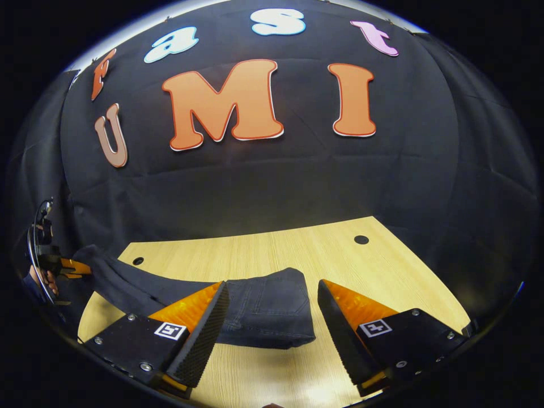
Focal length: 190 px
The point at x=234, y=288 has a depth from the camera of 38.5cm.
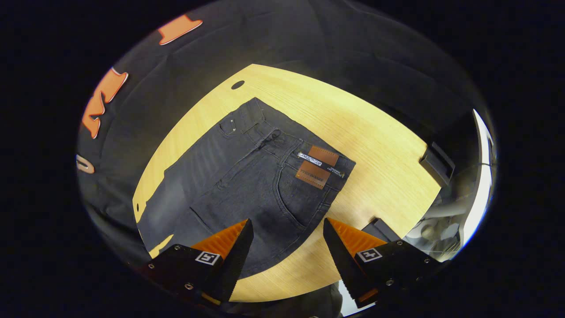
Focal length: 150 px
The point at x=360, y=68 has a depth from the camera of 44.5cm.
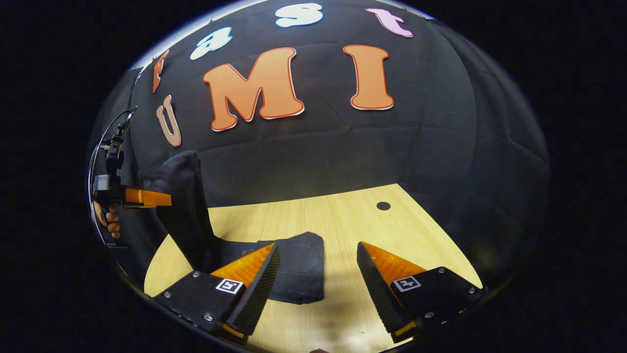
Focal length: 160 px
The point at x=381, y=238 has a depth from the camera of 38.1cm.
